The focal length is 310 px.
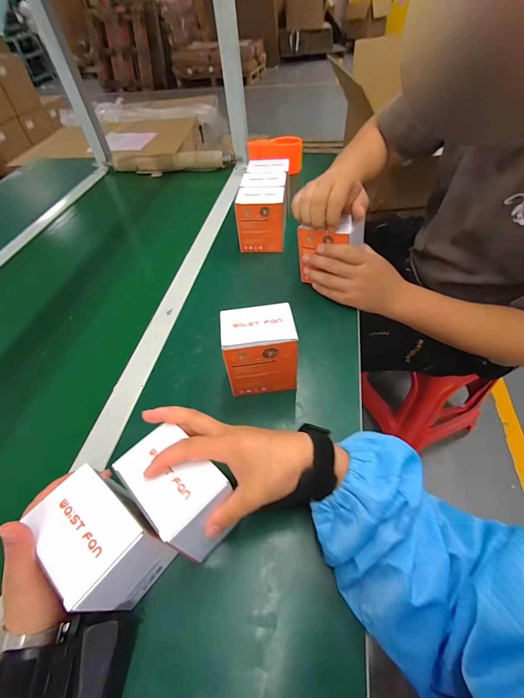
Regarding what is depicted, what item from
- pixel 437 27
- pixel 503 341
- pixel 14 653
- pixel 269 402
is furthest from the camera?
pixel 437 27

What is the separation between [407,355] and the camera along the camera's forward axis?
0.689 m

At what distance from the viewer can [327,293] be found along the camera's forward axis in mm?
526

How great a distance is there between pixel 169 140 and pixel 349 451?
166.3 cm

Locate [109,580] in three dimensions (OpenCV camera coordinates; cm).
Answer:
(-11.3, 17.1, 23.3)

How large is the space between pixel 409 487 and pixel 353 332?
0.857 feet

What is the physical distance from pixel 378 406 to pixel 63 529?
3.096 feet

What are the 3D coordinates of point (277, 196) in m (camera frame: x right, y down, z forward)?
(0.028, -0.277, 0.571)

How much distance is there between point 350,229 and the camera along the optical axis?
46.9cm

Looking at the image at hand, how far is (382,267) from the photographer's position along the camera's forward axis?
1.587 ft

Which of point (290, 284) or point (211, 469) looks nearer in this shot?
point (211, 469)

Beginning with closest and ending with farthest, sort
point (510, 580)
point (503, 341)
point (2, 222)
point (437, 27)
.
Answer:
point (510, 580) → point (503, 341) → point (437, 27) → point (2, 222)

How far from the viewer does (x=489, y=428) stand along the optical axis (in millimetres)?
1172

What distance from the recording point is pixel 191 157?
0.890 m

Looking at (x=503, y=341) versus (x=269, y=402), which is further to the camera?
(x=503, y=341)

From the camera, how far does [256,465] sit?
261 mm

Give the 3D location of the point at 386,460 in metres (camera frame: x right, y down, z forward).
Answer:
(0.107, 0.096, 0.272)

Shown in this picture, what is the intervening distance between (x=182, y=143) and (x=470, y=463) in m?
1.872

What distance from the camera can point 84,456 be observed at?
383 mm

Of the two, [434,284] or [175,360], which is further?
[434,284]

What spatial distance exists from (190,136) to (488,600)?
1.885 metres

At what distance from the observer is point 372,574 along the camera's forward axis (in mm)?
272

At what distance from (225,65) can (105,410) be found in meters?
0.832
